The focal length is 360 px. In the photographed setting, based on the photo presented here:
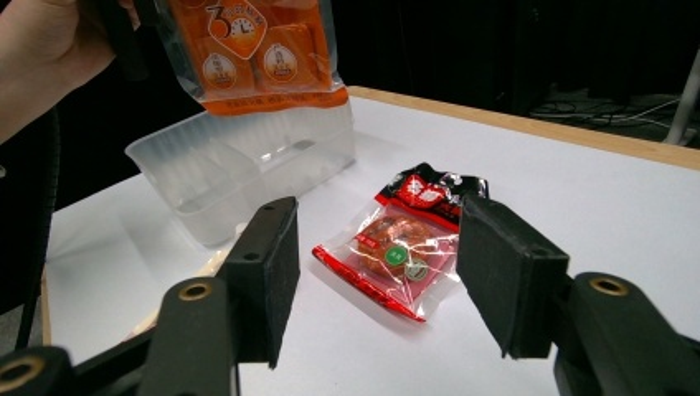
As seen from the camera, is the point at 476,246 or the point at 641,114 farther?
the point at 641,114

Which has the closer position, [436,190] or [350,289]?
[350,289]

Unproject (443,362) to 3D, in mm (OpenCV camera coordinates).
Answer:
(59, 103, 224)

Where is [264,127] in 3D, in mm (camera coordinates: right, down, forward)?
(-115, -96, 490)

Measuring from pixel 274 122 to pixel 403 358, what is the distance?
1.197 ft

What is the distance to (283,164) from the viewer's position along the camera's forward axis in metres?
0.375

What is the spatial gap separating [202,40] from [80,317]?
0.284m

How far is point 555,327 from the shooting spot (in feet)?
0.229

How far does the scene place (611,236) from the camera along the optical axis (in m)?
0.277

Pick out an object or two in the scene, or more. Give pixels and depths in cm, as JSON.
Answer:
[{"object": "bin", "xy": [250, 165], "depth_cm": 36.8}, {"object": "small red snack packet", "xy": [397, 248], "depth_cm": 28.2}]

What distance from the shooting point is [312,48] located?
0.350 metres

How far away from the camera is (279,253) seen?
80mm

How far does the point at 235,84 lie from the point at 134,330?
0.250m

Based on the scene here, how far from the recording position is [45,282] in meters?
0.378

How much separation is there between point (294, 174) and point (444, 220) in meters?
0.173

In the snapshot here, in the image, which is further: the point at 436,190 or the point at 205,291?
the point at 436,190

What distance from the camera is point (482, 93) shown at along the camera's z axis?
1.615 metres

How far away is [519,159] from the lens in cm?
38.8
